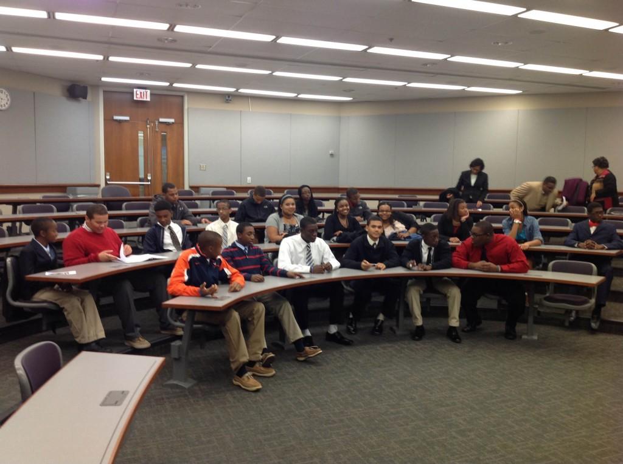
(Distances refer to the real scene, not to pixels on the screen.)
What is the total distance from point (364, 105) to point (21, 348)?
37.8ft

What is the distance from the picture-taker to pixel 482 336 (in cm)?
594

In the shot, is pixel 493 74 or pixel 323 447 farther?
pixel 493 74

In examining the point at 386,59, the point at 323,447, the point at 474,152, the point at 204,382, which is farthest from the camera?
the point at 474,152

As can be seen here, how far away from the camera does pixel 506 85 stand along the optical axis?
456 inches

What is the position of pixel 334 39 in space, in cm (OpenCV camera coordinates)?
(34, -276, 768)

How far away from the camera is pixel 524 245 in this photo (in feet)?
21.5

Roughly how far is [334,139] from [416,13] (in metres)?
8.74

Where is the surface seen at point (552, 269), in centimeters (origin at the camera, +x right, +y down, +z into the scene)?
(273, 43, 609)

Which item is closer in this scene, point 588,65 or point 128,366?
point 128,366

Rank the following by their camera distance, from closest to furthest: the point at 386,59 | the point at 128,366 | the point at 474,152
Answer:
the point at 128,366, the point at 386,59, the point at 474,152

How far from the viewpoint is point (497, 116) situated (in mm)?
13289

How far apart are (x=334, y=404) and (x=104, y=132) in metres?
10.7

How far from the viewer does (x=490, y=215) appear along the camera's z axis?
364 inches

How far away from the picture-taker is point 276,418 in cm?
384

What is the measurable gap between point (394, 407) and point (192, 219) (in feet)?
16.1

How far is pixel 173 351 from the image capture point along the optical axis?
14.1 feet

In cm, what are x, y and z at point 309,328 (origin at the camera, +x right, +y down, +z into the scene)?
(-2, 110, 609)

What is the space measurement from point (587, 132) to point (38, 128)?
12.3m

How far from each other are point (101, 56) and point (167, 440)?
7630mm

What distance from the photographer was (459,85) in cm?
1180

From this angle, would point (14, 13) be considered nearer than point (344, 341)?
No

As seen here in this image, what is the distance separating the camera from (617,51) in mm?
8117
